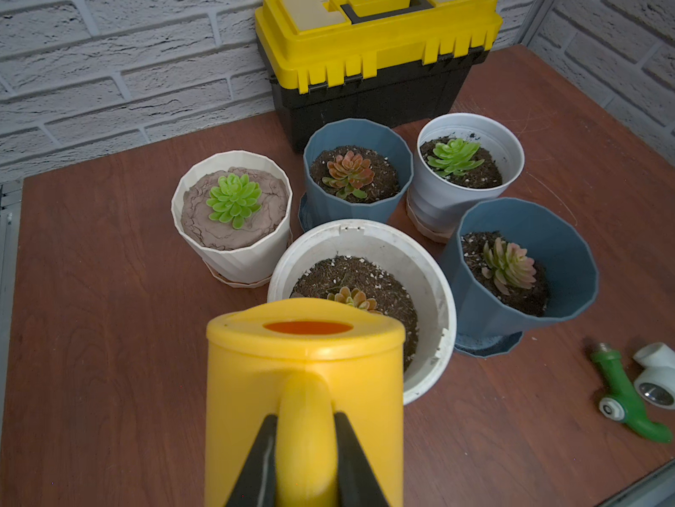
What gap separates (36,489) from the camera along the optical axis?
0.27m

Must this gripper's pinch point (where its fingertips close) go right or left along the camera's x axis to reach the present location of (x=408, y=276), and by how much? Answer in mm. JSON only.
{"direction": "right", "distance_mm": 83}

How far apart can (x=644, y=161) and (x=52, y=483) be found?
1.00 m

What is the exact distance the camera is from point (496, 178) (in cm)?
41.6

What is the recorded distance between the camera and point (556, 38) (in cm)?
73.9

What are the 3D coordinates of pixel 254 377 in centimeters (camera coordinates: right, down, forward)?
(-2.5, 3.4, 8.1)

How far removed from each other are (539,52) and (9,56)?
1063 millimetres

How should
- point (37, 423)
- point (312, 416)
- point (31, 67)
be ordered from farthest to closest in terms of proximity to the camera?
point (31, 67) → point (37, 423) → point (312, 416)

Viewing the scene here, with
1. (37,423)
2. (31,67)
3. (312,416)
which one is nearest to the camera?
(312,416)

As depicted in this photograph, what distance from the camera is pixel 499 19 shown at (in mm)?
449

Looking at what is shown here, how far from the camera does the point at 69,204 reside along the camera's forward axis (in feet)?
1.46

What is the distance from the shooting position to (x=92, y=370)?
33.3cm

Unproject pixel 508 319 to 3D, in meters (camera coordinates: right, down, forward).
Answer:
(0.166, 0.061, 0.300)

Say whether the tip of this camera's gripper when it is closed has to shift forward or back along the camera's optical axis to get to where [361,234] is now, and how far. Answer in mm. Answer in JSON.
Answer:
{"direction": "forward", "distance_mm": 213}

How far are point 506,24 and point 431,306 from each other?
2.520 feet

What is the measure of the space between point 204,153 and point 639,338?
727 millimetres

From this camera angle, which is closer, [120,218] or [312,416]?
[312,416]

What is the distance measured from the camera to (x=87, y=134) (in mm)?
483

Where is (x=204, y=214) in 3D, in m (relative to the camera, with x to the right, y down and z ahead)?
(-0.165, -0.044, 0.336)

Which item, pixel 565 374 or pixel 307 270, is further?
pixel 565 374

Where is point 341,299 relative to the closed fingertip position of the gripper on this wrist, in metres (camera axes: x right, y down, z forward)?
(0.013, -0.009, 0.197)

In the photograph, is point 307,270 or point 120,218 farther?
point 120,218

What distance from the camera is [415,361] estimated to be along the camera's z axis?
271mm

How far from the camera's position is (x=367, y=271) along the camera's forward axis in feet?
1.07

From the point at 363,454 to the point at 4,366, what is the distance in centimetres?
54.7

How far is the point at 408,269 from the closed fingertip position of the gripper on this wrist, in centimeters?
23.1

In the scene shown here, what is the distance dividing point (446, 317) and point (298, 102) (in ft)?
1.18
